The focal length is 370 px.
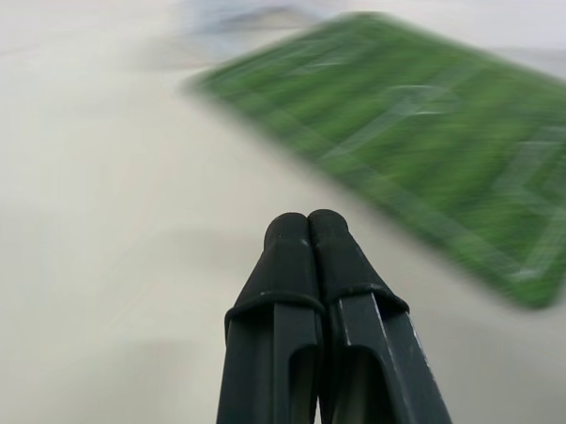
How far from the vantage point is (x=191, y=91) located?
0.833 feet

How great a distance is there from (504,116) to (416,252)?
5.14 inches

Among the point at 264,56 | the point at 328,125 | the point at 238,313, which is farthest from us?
the point at 264,56

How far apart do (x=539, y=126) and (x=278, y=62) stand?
178mm

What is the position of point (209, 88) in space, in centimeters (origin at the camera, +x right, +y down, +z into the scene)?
(-5.1, -8.6, 25.5)

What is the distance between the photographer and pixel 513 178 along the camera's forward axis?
0.621 ft

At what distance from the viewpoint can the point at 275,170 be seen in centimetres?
19.9

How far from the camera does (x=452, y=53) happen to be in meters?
0.289

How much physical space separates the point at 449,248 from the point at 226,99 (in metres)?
0.166

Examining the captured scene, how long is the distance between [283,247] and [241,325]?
19 mm

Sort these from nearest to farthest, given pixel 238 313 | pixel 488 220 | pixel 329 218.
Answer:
pixel 238 313 < pixel 329 218 < pixel 488 220

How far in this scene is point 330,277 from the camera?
0.223ft

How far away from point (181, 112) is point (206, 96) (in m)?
0.022

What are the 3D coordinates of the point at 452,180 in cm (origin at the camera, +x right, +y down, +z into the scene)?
(8.6, -1.6, 18.8)

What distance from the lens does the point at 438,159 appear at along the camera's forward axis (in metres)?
0.200

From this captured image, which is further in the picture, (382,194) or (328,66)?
(328,66)

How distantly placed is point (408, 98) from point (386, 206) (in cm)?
10.4

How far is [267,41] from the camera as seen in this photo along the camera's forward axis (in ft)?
0.975

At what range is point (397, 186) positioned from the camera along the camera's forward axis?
18.7 centimetres

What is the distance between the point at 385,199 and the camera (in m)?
0.181

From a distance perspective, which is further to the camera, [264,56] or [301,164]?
[264,56]

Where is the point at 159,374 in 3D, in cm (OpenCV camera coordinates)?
(-4.2, 5.6, 12.6)

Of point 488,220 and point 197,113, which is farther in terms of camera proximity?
point 197,113
